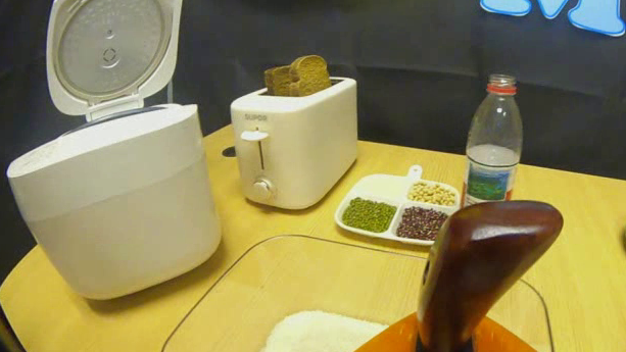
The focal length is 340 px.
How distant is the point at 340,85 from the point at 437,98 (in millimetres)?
282

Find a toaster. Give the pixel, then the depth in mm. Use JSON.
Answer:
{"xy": [296, 145], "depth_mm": 405}

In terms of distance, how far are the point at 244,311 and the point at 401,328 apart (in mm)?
228

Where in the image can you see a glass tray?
[265, 283]

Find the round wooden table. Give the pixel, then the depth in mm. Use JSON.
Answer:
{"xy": [591, 283], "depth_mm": 242}

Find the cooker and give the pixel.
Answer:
[116,202]

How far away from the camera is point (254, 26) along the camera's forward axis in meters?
0.780

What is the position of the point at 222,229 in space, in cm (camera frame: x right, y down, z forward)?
(-13.0, 7.9, 44.0)

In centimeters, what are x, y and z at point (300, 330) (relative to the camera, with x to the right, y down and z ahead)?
(-2.2, 14.9, 26.2)

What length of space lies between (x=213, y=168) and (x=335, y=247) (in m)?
0.342

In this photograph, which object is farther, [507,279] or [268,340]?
[268,340]

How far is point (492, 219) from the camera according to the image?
0.066 m

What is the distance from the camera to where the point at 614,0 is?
0.372 meters

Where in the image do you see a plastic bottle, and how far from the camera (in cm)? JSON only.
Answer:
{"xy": [493, 145], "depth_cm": 29.3}

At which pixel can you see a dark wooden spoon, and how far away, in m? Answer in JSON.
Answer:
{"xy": [488, 246], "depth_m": 0.064}

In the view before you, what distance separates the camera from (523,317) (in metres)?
0.236

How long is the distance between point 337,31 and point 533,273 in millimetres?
680

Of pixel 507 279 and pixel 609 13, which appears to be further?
pixel 609 13

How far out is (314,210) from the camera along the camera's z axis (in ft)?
1.500

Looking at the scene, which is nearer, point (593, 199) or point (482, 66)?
point (593, 199)

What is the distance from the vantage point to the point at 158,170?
290mm

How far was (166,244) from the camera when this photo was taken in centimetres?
31.1

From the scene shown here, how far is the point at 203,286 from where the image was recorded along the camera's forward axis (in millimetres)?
341
